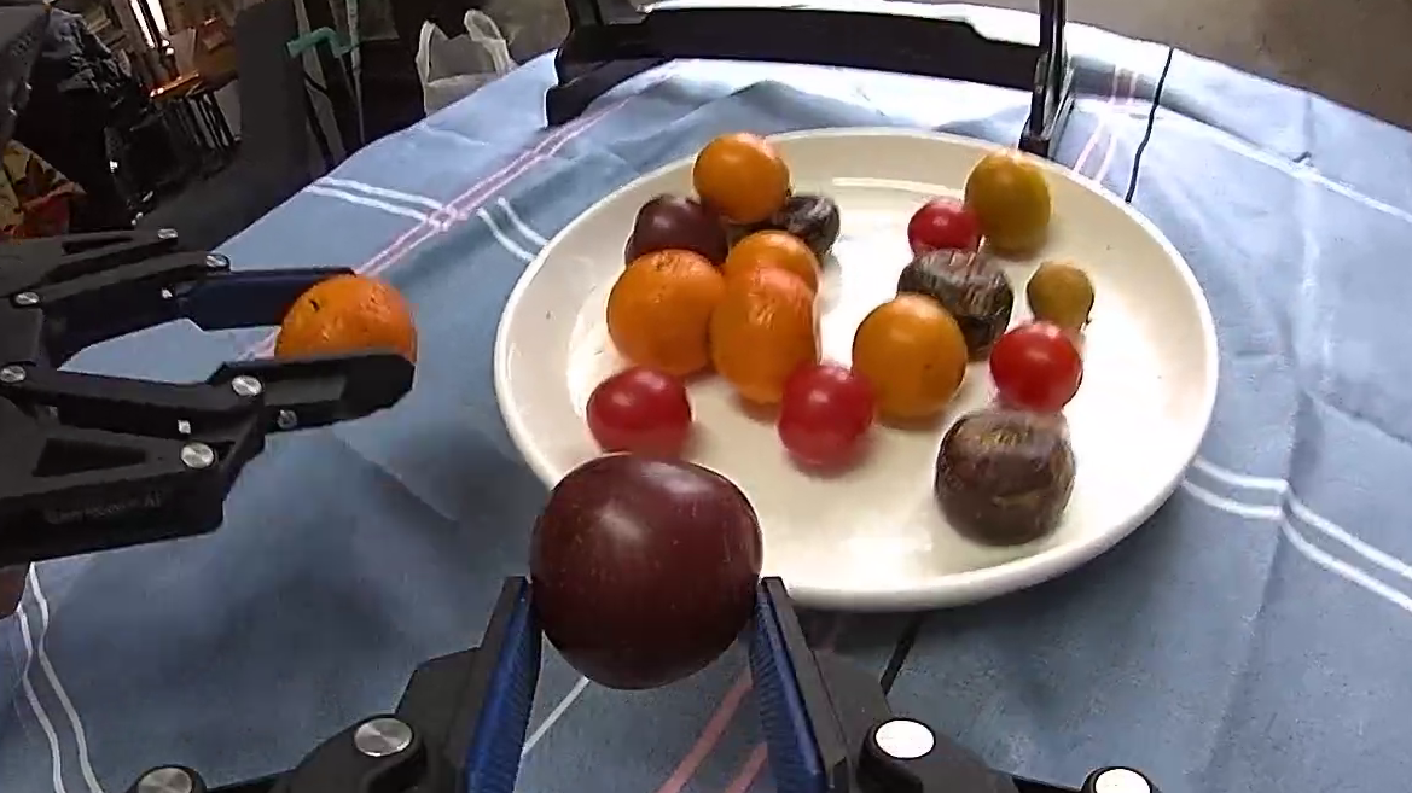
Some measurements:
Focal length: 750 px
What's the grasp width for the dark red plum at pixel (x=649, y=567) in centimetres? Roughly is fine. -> 4
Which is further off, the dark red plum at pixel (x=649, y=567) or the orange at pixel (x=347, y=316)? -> orange
